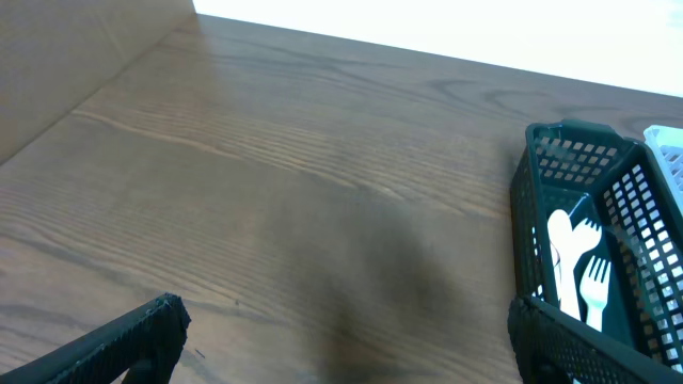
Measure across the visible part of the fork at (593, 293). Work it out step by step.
Actual span ≈ 2.7 cm
Edges: (580, 292), (607, 294)
Span in pixels = sqrt((607 - 580)^2 + (294 - 292)^2) = 27 px
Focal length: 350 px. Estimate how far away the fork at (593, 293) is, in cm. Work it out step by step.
Depth = focal length * actual span / span in pixels = 350 * 2.7 / 27 = 35.0 cm
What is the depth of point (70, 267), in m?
0.363
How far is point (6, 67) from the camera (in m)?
0.434
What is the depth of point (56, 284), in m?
0.351
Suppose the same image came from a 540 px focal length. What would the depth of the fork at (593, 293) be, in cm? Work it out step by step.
Depth = focal length * actual span / span in pixels = 540 * 2.7 / 27 = 54.0 cm
